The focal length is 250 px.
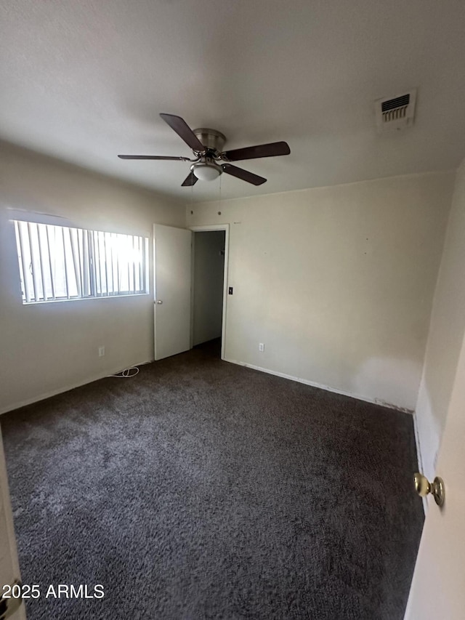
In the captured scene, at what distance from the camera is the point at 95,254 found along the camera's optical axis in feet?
9.94

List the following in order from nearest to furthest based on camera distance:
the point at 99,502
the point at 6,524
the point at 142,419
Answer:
the point at 6,524 < the point at 99,502 < the point at 142,419

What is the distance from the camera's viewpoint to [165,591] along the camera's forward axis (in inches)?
45.7

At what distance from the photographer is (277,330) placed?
348 cm

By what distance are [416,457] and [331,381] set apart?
3.75ft

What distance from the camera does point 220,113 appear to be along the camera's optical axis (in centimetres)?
162

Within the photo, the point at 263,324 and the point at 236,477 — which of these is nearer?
the point at 236,477

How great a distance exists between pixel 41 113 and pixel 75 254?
4.58 feet

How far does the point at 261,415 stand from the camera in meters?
2.58

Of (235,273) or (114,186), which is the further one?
(235,273)

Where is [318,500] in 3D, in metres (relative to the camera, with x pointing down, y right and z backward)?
(1.26, 0.57, -1.66)

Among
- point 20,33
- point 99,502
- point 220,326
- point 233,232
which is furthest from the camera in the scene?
point 220,326

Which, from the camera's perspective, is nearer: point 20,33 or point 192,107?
point 20,33

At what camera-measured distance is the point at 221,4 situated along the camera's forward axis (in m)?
0.97

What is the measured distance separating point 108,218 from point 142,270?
805mm

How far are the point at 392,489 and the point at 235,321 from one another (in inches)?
102

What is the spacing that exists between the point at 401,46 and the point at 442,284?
74.9 inches

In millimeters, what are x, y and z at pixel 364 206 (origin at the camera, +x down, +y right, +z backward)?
(-1139, 1446, -2740)

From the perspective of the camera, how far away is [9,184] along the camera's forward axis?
7.45ft

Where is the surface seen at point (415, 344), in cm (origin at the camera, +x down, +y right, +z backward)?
(37, 193, -262)

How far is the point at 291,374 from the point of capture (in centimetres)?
343

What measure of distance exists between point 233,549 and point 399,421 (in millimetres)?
2090

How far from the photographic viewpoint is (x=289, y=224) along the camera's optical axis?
321cm
